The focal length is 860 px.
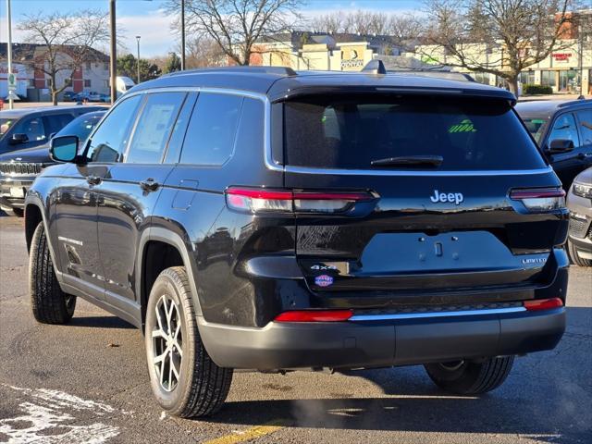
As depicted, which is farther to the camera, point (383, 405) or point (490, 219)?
point (383, 405)

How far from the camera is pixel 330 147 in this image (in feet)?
13.5

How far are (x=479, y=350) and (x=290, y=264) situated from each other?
107 cm

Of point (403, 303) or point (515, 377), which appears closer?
point (403, 303)

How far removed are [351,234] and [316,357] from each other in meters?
0.60

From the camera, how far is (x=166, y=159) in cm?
497

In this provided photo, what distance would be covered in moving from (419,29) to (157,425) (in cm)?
2772

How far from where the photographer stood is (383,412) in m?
4.95

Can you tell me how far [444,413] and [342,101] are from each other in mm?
1952

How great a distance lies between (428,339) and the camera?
4.09 metres

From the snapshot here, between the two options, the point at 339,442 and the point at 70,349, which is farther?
the point at 70,349

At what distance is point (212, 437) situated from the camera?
4.46 metres

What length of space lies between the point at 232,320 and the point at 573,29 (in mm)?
26421

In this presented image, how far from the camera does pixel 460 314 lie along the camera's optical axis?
4.19 meters

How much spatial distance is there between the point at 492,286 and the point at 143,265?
6.59ft

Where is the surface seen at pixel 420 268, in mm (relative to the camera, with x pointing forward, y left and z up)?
(4109, -598, -224)

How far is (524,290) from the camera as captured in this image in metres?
4.33

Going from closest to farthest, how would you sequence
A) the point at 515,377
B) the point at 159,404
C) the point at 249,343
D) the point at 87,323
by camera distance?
the point at 249,343 → the point at 159,404 → the point at 515,377 → the point at 87,323

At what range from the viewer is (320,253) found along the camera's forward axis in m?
3.95

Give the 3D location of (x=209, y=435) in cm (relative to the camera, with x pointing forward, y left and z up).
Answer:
(450, 46, -112)

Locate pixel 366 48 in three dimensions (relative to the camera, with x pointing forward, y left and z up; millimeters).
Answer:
(65812, -5444, 13344)

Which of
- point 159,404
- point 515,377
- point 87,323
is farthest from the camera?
point 87,323

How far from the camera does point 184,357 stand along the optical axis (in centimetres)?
445
